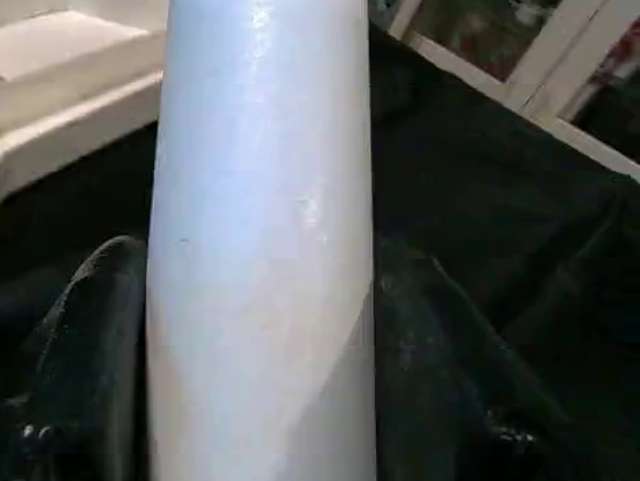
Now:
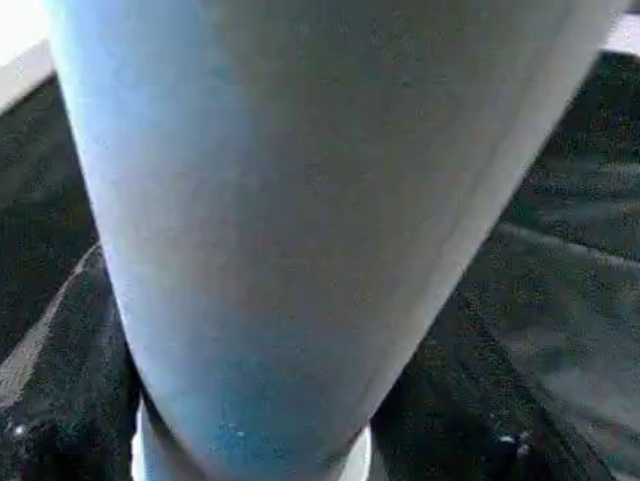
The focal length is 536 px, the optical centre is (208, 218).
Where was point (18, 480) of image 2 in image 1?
on the gripper
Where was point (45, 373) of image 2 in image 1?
on the gripper
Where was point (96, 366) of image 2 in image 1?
on the gripper
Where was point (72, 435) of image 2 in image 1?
on the gripper
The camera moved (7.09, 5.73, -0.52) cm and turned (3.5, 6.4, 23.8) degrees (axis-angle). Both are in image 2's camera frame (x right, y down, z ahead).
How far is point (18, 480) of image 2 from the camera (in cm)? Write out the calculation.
Same point in image 1: it moves with the camera, so can't triangulate
Estimated depth ≈ 5.3 cm
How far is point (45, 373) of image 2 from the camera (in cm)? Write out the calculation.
Same point in image 1: it moves with the camera, so can't triangulate
Estimated depth ≈ 6.6 cm
